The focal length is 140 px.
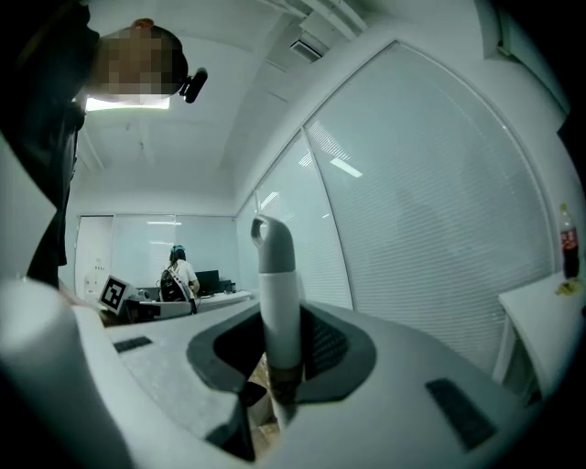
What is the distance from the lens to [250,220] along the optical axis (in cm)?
211.8

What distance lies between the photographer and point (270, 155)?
160.9cm

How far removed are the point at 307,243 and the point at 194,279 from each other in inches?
55.87

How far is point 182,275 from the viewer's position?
4.374ft

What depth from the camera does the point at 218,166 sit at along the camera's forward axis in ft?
9.06

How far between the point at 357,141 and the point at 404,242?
0.68 meters

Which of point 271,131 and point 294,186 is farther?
point 271,131

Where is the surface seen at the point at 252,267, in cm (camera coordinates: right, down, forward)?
(-60.9, 51.7, 205.7)

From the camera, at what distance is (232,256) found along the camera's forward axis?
255.0 cm

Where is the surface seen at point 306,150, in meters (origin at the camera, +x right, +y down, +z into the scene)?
(0.132, -0.750, 1.137)

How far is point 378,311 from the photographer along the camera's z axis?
669 mm

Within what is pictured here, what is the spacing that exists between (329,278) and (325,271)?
0.06m

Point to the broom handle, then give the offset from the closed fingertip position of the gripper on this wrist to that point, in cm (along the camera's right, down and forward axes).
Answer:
[273, 274], offset (-0.3, -3.1, -3.4)

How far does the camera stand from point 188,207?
90.63 inches

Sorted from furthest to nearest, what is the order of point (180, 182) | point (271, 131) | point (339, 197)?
point (180, 182)
point (271, 131)
point (339, 197)

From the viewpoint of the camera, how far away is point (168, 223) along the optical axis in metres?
2.04

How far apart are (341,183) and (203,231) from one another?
253.3 centimetres

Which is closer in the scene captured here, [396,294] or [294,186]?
[396,294]
